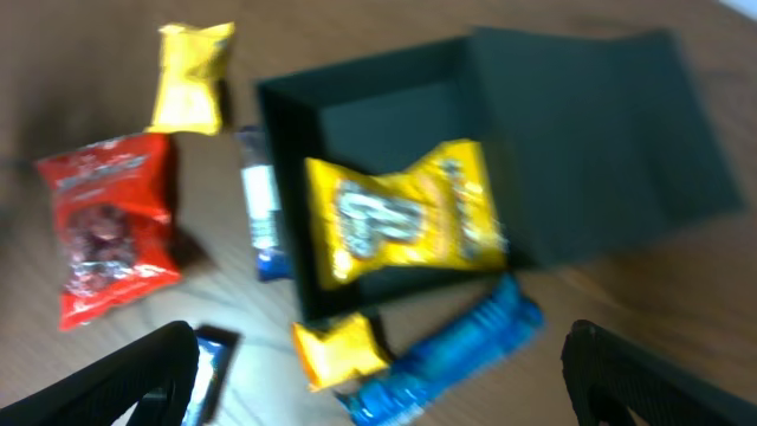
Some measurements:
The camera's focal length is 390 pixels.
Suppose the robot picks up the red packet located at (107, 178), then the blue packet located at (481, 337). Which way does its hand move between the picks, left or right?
right
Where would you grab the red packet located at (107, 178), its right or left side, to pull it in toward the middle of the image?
right
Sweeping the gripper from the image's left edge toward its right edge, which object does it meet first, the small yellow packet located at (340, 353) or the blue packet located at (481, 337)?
the small yellow packet
